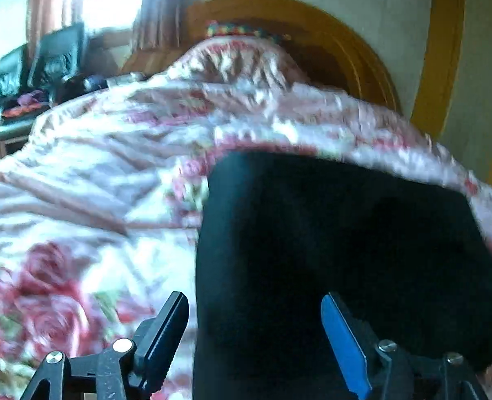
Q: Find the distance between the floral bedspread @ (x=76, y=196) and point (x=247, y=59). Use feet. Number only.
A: 4.2
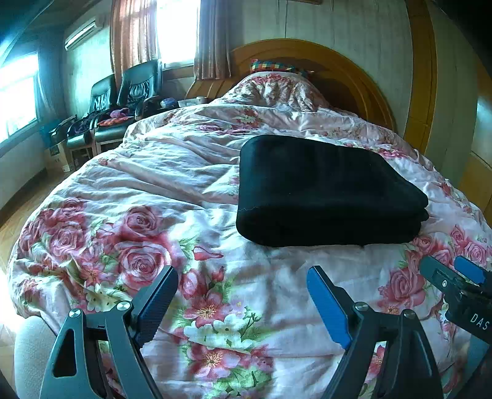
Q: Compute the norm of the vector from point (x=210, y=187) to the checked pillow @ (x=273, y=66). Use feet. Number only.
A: 5.1
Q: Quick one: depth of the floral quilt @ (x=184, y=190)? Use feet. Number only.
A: 1.0
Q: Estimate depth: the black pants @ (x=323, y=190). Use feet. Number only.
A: 0.7
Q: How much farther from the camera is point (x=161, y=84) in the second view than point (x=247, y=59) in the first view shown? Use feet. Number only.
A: 1.1
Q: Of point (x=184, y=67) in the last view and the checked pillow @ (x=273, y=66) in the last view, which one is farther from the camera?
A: point (x=184, y=67) in the last view
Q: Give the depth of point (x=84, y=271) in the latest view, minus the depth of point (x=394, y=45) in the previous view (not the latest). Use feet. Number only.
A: -4.4
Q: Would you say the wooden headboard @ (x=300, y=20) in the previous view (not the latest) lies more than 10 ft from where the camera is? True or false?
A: False
